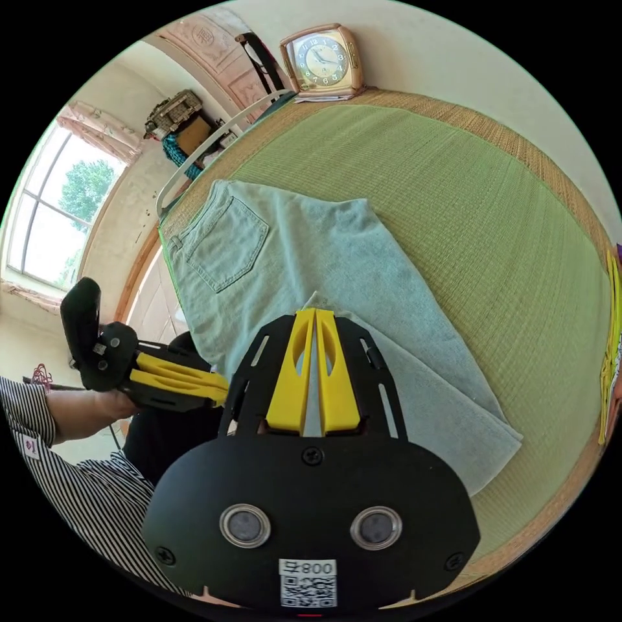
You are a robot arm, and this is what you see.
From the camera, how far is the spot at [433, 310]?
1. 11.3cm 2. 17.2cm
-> 2. 17.2cm
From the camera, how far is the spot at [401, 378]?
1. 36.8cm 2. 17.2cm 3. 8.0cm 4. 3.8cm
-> 2. 17.2cm
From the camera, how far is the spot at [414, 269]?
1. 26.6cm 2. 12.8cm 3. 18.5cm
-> 3. 18.5cm
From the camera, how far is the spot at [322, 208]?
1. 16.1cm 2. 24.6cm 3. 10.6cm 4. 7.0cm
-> 2. 24.6cm
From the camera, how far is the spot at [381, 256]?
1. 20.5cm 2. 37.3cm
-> 1. 20.5cm
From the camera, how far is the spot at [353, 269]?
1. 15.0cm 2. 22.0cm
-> 2. 22.0cm
